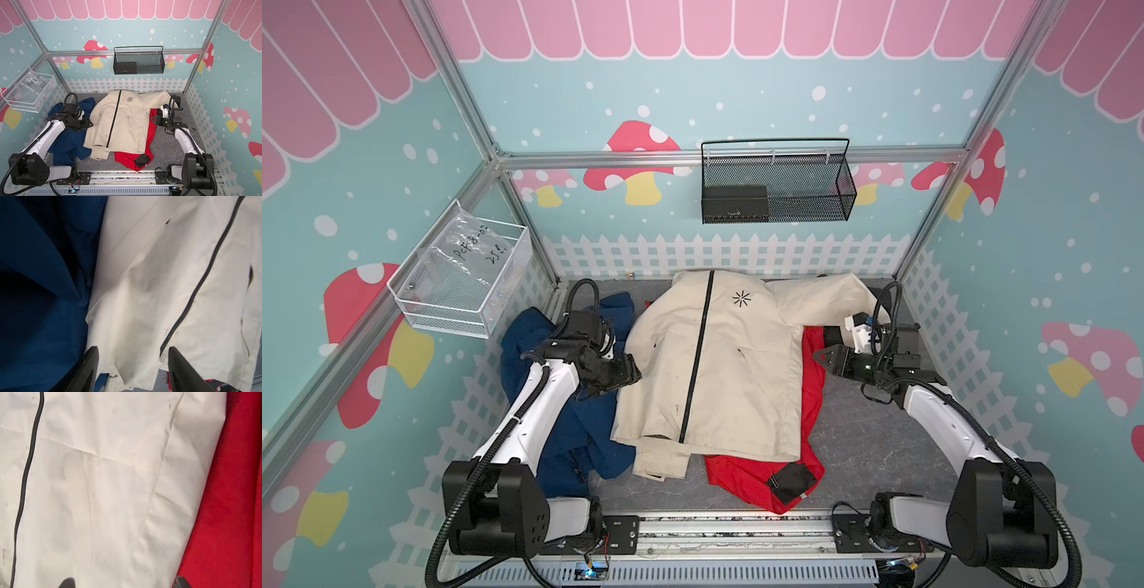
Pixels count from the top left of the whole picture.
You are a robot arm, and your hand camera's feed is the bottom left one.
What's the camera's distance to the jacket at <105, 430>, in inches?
It's 8.7 inches away.
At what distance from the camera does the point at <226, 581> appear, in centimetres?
About 17.2 centimetres from the camera.
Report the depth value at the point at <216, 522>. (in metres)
Looks like 0.180 metres.
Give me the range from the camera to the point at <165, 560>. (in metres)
The depth is 0.187 metres.
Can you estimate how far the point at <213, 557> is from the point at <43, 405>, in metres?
0.268 metres or so.
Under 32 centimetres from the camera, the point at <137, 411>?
yes
